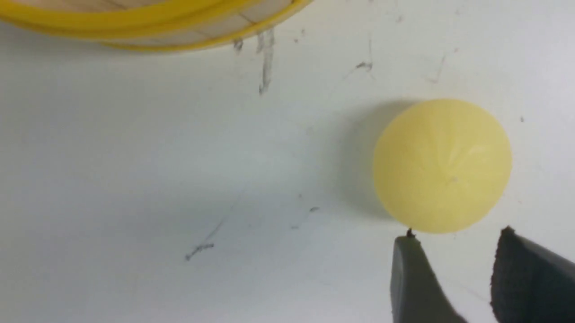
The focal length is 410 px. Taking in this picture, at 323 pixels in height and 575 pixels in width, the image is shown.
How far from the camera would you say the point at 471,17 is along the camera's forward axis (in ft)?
0.571

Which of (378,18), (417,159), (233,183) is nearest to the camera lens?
(417,159)

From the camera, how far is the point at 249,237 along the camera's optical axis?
20.7 cm

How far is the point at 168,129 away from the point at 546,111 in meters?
0.173

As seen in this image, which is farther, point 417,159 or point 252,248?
point 252,248

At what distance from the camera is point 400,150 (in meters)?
0.159

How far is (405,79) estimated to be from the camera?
0.598ft

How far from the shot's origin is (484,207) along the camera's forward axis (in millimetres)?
155

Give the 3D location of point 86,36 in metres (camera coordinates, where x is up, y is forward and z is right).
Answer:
(0.045, 0.138, -0.071)

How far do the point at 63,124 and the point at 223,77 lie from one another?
88mm

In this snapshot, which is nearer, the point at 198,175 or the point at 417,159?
the point at 417,159

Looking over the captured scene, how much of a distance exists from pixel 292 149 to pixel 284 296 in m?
0.077

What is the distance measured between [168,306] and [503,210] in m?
0.176

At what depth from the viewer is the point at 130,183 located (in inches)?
8.28

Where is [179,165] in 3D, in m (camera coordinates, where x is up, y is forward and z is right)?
(0.002, 0.205, -0.059)

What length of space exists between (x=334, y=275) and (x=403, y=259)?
0.115 metres

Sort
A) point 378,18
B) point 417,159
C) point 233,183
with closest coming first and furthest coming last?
point 417,159
point 378,18
point 233,183

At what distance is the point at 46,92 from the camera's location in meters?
0.207

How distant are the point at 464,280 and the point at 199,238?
13.3cm

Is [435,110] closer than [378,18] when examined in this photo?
Yes

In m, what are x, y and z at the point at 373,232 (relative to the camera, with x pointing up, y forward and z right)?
(-0.031, 0.198, 0.038)

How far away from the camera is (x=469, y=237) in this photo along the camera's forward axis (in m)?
0.192

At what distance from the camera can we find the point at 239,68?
0.191m
